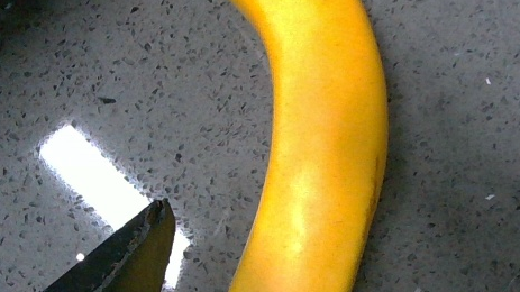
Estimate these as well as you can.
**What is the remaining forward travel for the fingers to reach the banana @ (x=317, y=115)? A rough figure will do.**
around 4 cm

